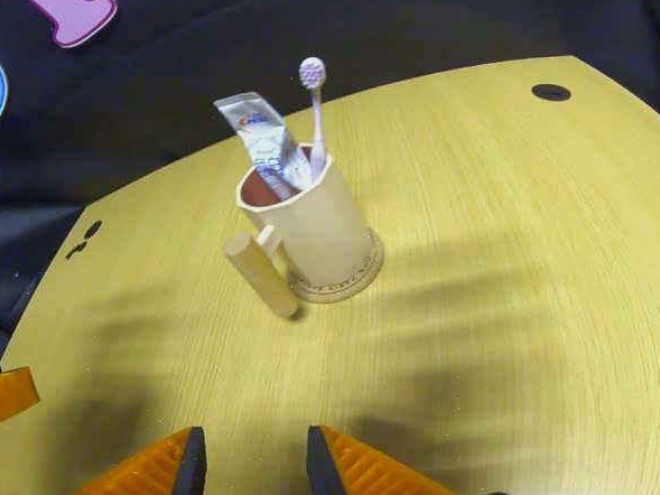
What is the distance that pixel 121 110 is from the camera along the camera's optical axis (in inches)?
18.77

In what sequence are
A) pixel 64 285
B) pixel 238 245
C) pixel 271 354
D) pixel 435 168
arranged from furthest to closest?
pixel 64 285 > pixel 435 168 > pixel 271 354 > pixel 238 245

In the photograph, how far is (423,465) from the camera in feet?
0.583

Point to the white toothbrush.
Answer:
(315, 113)

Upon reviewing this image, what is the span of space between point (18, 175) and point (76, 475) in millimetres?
683

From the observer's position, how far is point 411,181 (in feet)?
1.150

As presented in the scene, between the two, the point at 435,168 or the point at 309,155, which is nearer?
the point at 309,155

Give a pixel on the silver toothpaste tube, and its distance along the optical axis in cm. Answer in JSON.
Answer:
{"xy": [267, 148], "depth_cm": 23.2}

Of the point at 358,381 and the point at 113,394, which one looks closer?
the point at 358,381

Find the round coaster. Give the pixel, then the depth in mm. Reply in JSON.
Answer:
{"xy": [353, 280], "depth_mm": 291}

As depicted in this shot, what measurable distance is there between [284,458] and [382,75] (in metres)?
0.546

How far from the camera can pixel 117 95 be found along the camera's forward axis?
1.473ft

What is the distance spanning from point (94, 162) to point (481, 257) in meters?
0.663

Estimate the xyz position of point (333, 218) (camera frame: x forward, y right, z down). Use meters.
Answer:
(0.248, 0.003, -0.022)

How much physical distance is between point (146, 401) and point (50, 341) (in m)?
0.314

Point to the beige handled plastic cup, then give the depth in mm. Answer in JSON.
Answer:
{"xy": [316, 236], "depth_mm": 251}

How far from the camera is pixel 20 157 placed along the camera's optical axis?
19.51 inches

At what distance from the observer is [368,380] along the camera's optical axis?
232 millimetres

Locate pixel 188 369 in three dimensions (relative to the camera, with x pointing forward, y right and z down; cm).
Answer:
(29.2, -12.5, 12.7)

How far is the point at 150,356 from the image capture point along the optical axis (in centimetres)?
32.1

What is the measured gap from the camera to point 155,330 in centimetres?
34.5
